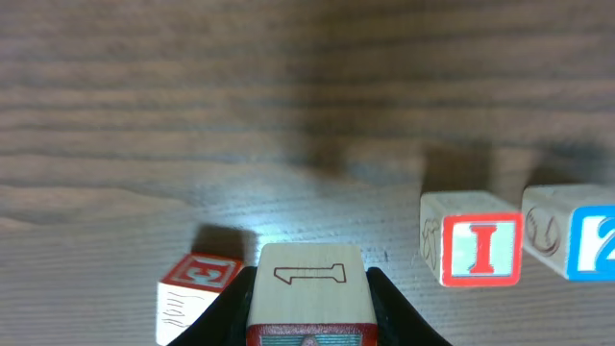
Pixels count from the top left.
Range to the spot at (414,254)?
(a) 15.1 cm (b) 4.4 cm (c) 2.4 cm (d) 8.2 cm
(a) 15.1 cm
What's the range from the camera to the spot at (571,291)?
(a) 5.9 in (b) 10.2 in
(a) 5.9 in
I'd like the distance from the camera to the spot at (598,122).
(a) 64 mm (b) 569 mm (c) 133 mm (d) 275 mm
(c) 133 mm
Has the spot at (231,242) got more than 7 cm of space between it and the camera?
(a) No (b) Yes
(b) Yes
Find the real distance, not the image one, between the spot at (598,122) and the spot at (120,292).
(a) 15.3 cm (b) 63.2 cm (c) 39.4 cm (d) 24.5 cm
(d) 24.5 cm
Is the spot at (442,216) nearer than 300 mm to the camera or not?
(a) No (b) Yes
(b) Yes
